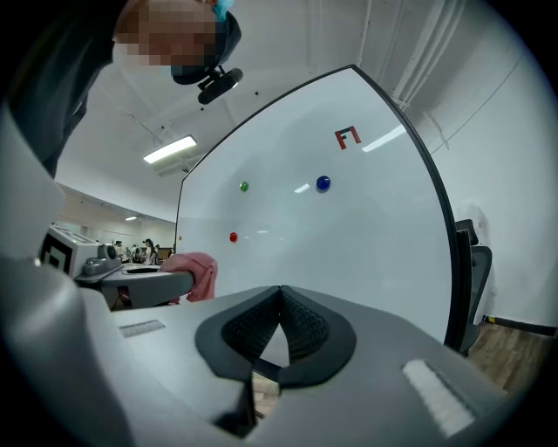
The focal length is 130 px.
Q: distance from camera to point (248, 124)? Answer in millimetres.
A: ~465 millimetres.
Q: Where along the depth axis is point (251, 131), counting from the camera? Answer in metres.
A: ~0.440 metres.
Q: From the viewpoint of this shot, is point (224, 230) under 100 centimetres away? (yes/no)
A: Yes.
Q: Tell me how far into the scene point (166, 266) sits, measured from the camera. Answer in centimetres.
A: ~14.5 centimetres.
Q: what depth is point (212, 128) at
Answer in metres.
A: ~2.220 metres.
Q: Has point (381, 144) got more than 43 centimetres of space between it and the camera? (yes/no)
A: No.
